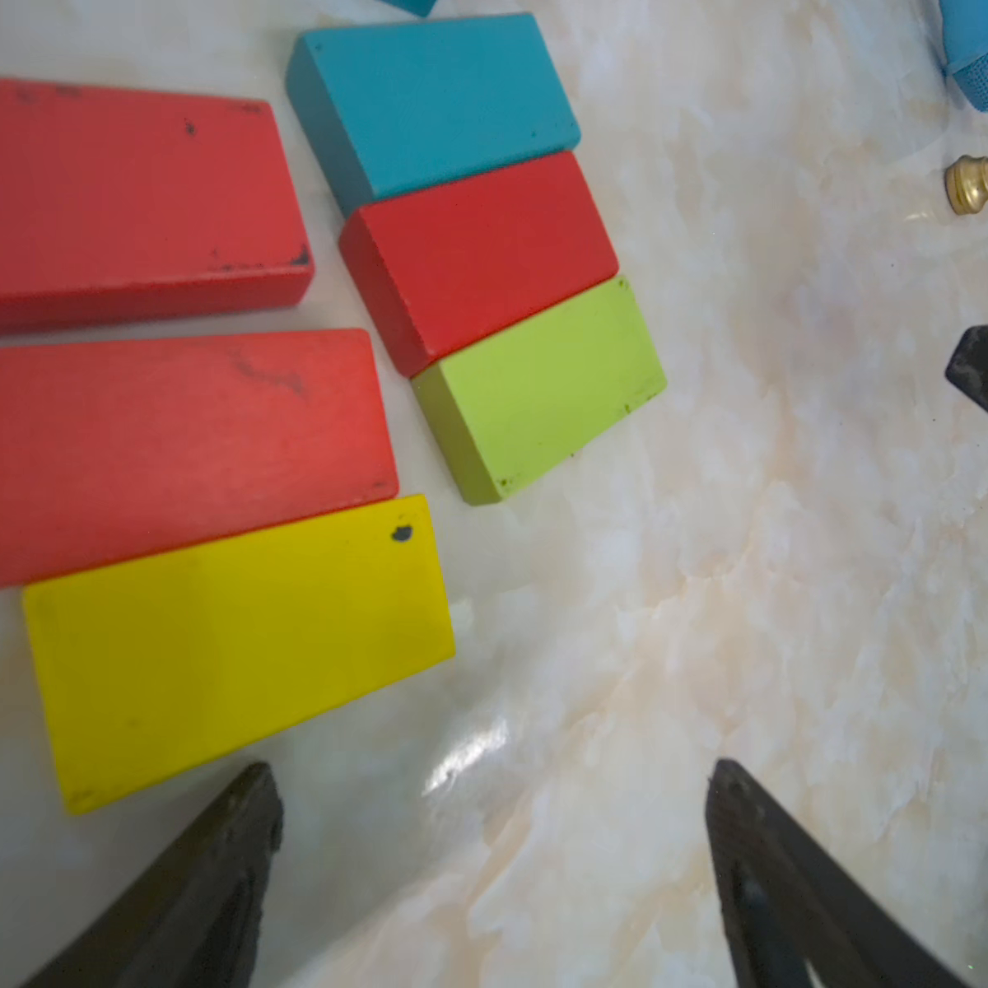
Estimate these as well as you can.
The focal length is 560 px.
Euclidean distance, fingertips → the teal brick @ 424,104? A rough figure will do.
approx 12 centimetres

Euclidean distance, fingertips → the green brick @ 517,399? A rough figure will do.
approx 7 centimetres

